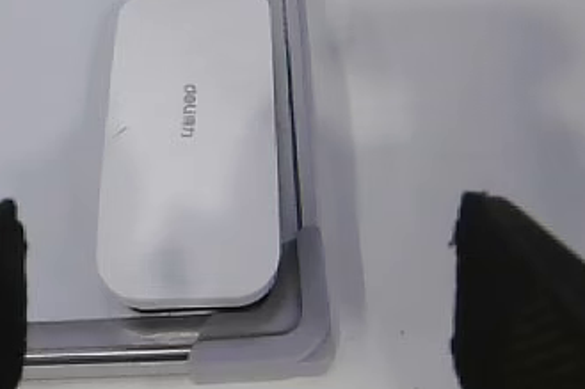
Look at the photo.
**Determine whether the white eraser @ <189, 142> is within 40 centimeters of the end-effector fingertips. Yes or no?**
yes

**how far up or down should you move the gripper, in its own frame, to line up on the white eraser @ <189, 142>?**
7.9 centimeters down

